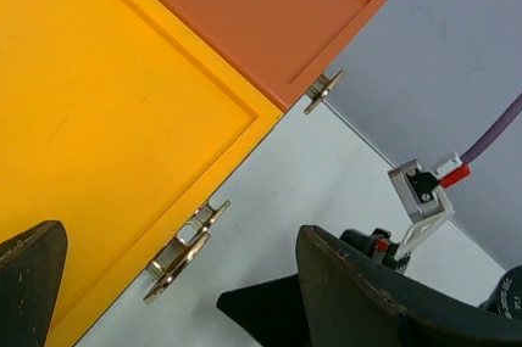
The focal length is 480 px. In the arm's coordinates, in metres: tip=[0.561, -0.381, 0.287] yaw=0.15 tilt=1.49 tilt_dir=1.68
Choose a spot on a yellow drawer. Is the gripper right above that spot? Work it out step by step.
Yellow drawer: at (5, 87)
Where the gripper would land: (153, 260)
Offset right in the picture ≈ -0.063 m
Offset up in the picture ≈ 0.060 m
Picture right, in the arm's axes = (cos(yaw), sin(yaw)) = (cos(0.15), sin(0.15)) = (0.989, 0.149)
Picture up, in the arm's axes = (-sin(yaw), cos(yaw)) = (-0.149, 0.989)
Move = offset right * picture right + offset up * picture up = -0.063 * (0.989, 0.149) + 0.060 * (-0.149, 0.989) = (-0.071, 0.050) m
New position = tip + move = (0.561, -0.381) + (-0.071, 0.050) = (0.490, -0.331) m
Distance to move = sqrt((-0.071)^2 + 0.050^2) = 0.087 m
Lined up (within 0.02 m)? 0.087 >= 0.02, so no
